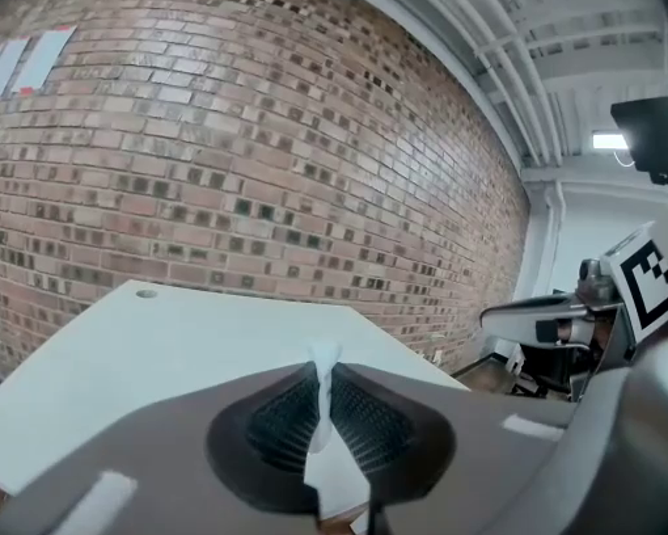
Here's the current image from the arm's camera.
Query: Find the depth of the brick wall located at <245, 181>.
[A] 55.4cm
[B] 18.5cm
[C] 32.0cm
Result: [A]
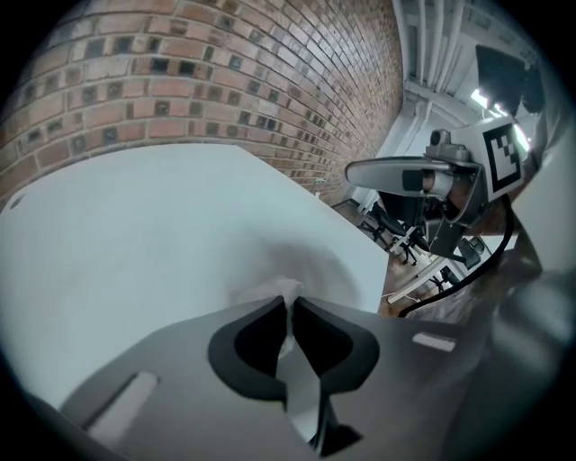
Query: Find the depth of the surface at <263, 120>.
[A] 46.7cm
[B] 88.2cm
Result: [A]
